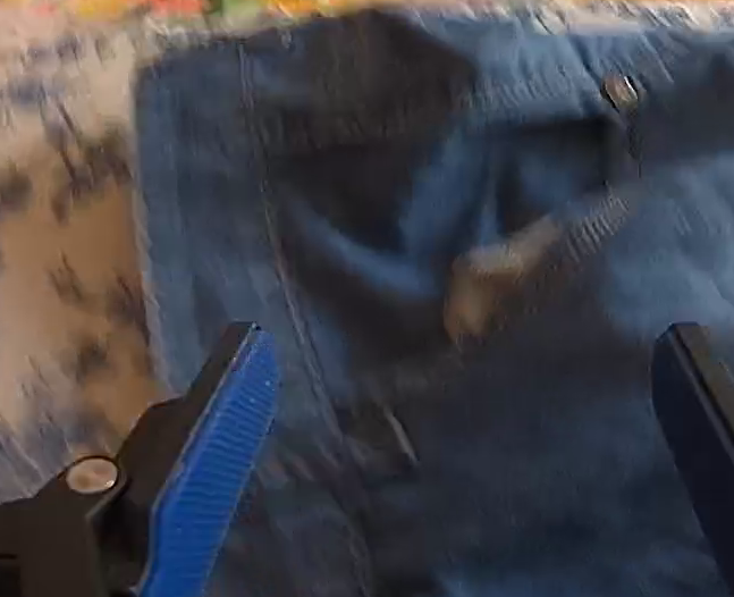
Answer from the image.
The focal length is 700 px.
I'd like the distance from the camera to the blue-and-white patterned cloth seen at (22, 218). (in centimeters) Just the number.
24.2
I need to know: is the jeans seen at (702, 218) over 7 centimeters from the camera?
yes
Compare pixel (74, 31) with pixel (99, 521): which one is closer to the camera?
pixel (99, 521)
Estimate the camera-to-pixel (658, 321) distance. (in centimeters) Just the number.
15.6
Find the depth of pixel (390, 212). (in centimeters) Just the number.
19.5
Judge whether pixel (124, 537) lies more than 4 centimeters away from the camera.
yes
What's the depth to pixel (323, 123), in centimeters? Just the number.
20.7
